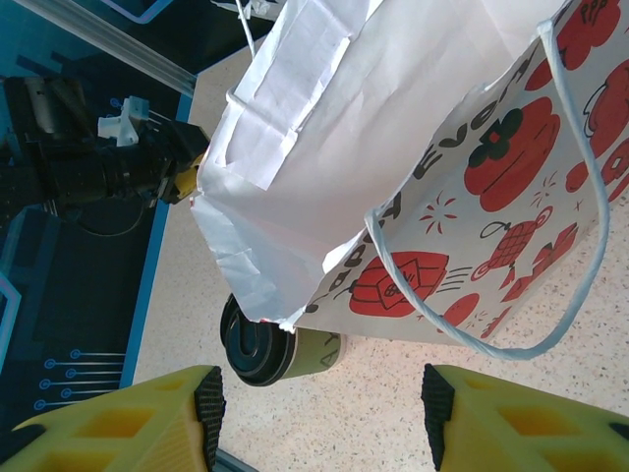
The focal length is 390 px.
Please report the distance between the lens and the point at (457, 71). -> Around 28.5 centimeters
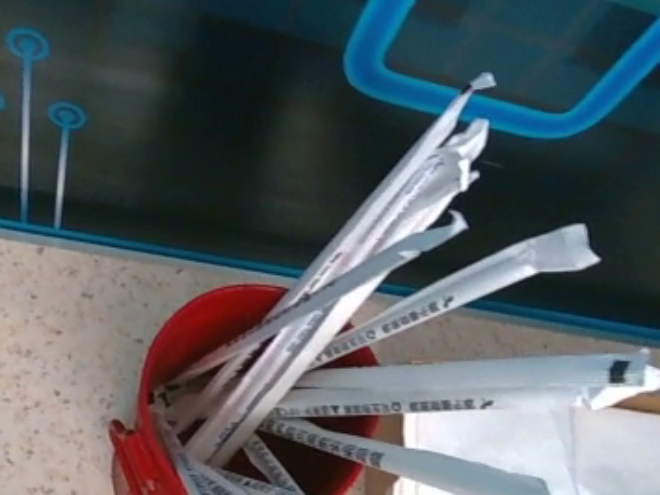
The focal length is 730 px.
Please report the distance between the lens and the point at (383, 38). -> Around 31.0 centimeters
